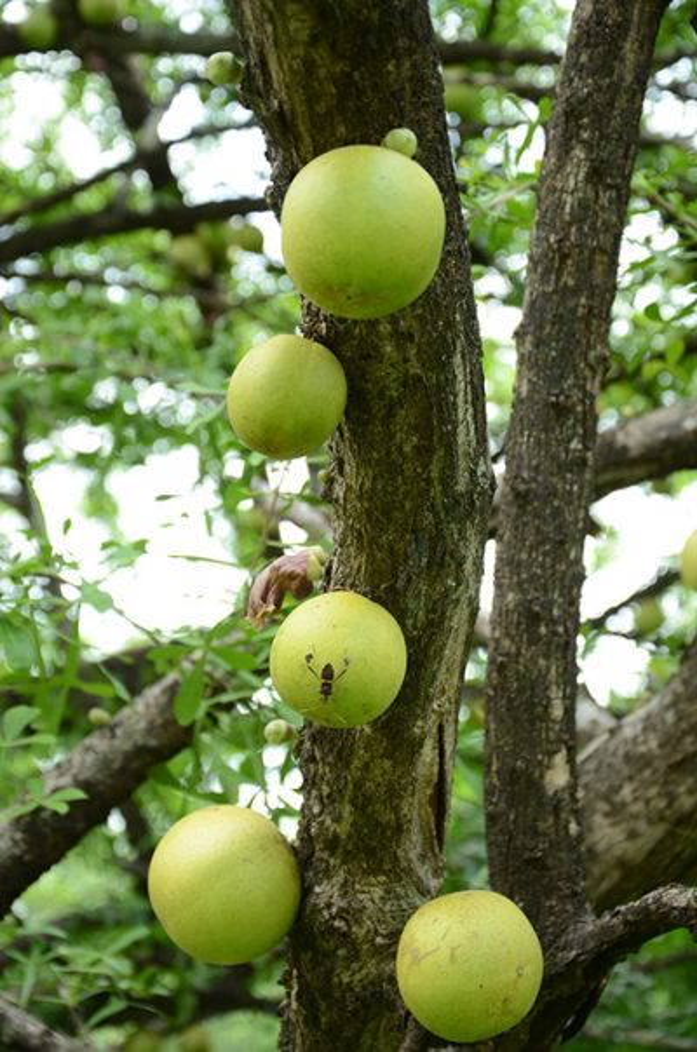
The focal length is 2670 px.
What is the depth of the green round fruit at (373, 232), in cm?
148.7
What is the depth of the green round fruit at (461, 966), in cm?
168.4
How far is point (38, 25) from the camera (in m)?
4.352
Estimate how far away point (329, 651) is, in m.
1.610
